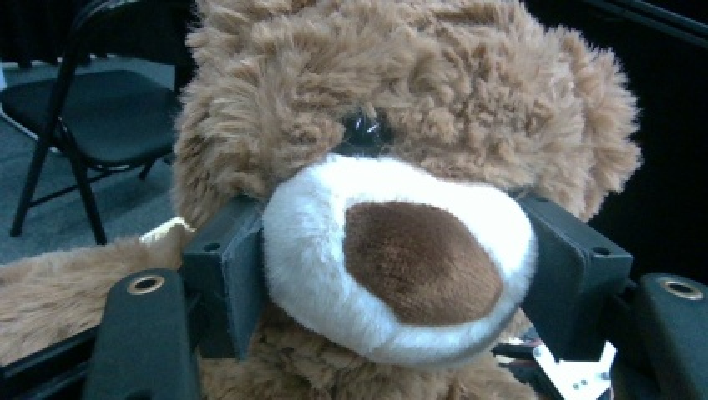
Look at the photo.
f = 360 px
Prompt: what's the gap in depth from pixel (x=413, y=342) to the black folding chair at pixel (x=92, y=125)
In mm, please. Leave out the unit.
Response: 730

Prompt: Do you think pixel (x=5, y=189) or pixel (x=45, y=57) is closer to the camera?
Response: pixel (x=5, y=189)

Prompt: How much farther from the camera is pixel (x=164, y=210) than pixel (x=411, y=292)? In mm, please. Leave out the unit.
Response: 1188

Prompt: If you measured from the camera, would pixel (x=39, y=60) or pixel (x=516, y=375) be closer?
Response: pixel (x=516, y=375)

